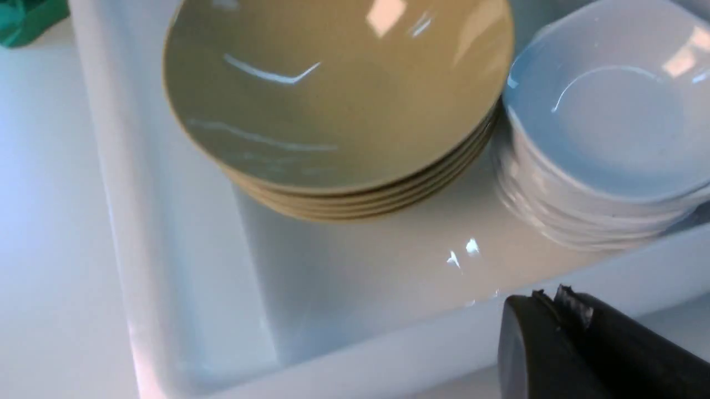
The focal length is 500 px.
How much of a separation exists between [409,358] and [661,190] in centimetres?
15.8

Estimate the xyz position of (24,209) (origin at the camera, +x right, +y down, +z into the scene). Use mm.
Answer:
(-341, 4, 514)

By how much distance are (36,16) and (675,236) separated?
691 millimetres

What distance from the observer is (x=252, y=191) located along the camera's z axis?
31.9 centimetres

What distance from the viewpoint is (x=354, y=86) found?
39.5 cm

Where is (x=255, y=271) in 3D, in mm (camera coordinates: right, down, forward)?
(-86, 55, 423)

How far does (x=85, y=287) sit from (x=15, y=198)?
0.474 feet

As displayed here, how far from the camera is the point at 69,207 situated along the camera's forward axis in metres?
0.503

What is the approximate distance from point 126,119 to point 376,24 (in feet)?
0.643

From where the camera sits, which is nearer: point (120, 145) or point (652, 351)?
point (652, 351)

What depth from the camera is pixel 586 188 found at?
265 mm

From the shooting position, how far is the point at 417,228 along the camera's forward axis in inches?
16.03

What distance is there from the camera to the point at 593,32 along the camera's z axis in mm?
301

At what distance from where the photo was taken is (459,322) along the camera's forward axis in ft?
0.787

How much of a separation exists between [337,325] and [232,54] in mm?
223

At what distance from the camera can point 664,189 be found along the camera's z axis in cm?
26.3

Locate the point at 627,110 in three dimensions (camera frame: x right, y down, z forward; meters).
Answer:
(0.160, -0.057, 0.299)

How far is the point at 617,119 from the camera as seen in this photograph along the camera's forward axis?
0.981ft

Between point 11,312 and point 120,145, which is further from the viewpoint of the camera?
point 11,312

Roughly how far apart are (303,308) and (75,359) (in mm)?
213

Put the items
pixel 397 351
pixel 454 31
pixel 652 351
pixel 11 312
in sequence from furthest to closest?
pixel 11 312 > pixel 454 31 > pixel 397 351 > pixel 652 351

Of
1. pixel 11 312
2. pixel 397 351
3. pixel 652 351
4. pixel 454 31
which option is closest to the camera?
pixel 652 351
